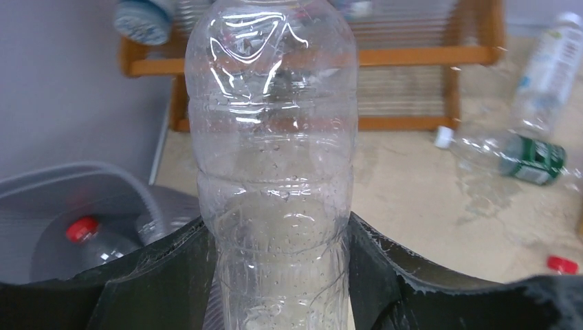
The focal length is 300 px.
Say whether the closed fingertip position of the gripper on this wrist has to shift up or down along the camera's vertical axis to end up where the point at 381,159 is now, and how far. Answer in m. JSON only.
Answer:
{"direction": "up", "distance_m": 0.039}

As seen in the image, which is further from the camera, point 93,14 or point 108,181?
point 93,14

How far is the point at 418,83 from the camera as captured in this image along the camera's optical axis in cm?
51.4

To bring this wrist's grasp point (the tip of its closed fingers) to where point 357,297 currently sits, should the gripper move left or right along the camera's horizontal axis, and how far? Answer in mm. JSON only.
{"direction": "right", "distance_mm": 31}

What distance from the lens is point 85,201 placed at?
330 millimetres

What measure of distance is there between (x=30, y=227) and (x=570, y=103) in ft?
2.54

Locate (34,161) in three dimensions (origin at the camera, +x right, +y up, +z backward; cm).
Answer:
(-34.1, 0.8, -38.2)

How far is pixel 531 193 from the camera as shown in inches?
18.06

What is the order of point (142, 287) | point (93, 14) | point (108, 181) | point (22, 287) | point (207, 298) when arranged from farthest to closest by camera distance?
point (93, 14) > point (108, 181) > point (207, 298) > point (142, 287) > point (22, 287)

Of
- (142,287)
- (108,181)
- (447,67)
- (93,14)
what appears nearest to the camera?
(142,287)

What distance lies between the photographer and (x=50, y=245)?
354mm

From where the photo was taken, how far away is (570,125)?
1.535 feet

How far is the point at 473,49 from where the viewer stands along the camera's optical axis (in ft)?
1.16

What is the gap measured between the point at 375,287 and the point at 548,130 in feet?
1.57

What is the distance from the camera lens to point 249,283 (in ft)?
0.41

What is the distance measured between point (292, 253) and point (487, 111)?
506 mm

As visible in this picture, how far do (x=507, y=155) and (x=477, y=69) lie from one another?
6.72 inches

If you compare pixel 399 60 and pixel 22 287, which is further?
pixel 399 60

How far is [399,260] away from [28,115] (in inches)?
18.46

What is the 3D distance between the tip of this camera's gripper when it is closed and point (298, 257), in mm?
30

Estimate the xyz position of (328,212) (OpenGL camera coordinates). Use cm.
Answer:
(1.4, -1.9, -12.8)

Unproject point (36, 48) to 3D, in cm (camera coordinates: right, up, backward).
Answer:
(-32.0, 14.8, -36.3)

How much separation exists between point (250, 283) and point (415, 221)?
41.3 cm

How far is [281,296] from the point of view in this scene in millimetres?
125

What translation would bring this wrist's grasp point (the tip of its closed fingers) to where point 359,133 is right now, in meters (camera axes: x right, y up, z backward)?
(0.119, 0.084, -0.366)

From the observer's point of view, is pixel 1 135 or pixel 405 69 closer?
pixel 1 135

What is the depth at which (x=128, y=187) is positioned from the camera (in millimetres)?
314
